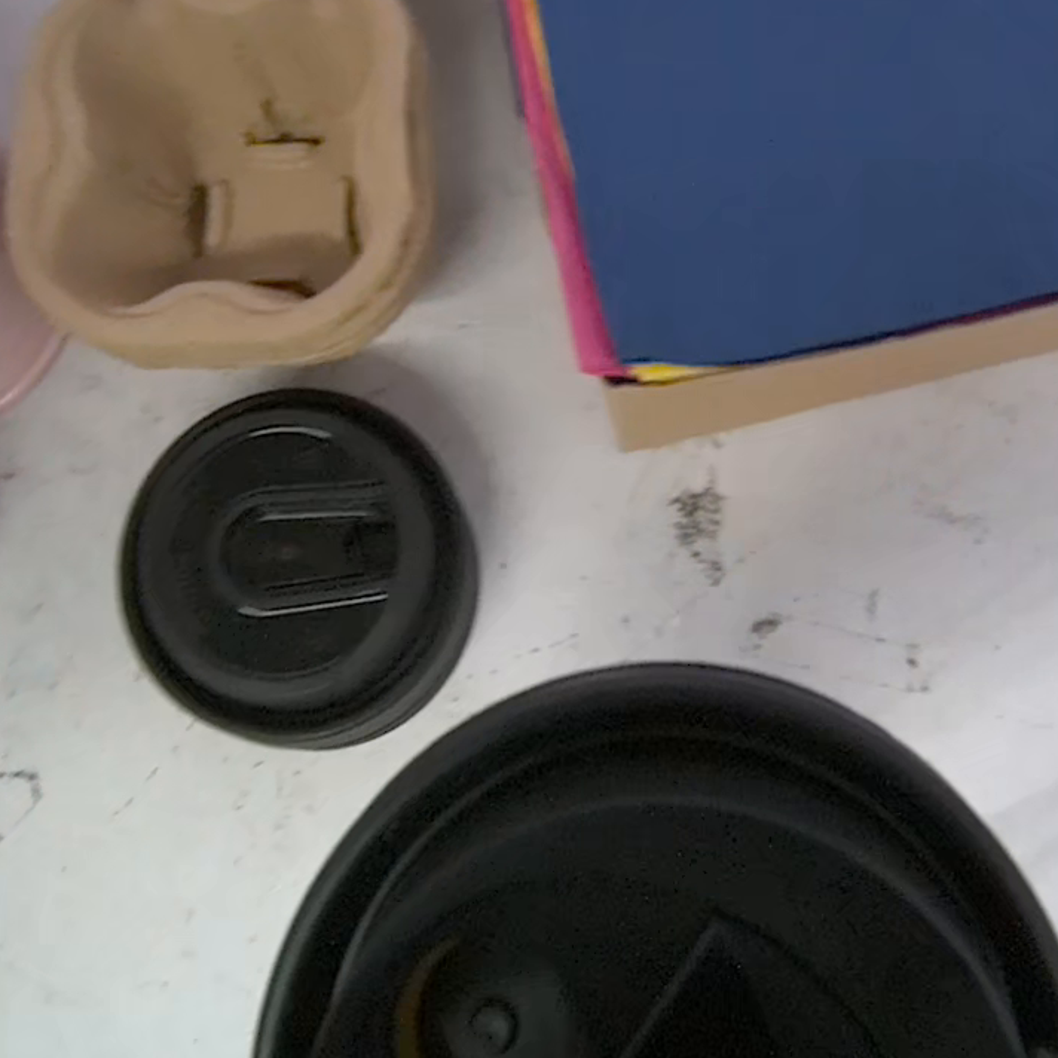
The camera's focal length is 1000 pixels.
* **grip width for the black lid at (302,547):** 3 in
